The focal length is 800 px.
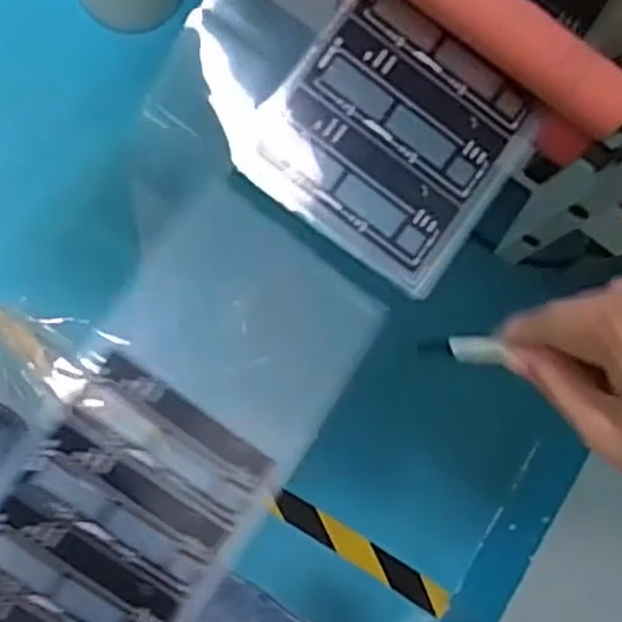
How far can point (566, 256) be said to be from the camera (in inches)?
46.79

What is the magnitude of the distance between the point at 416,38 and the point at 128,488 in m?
0.227

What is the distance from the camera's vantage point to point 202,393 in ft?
3.672

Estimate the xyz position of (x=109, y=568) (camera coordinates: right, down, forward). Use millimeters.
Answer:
(-83, 106, 310)

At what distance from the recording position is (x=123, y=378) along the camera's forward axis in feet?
1.058

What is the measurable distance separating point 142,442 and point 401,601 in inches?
32.54

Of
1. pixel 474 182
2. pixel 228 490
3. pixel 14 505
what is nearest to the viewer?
pixel 14 505

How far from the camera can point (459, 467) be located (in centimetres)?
107.3

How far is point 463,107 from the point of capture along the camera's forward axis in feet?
1.238

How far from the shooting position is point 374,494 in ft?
3.505

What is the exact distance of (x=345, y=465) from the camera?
1.065 meters

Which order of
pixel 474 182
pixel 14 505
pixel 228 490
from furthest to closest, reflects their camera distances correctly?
pixel 474 182 → pixel 228 490 → pixel 14 505

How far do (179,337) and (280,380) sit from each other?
15.5 centimetres

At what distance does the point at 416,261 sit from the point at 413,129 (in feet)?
0.185

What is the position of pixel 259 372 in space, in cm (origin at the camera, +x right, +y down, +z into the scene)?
(-7.4, 8.8, 111.4)

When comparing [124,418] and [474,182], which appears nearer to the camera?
[124,418]

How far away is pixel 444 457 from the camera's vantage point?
107.2 cm

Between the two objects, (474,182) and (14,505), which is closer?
(14,505)

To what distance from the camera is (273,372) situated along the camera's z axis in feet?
3.648

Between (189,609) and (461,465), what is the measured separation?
0.795 metres

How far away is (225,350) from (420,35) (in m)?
0.786

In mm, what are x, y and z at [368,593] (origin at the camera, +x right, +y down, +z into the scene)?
(76, 375, 1039)
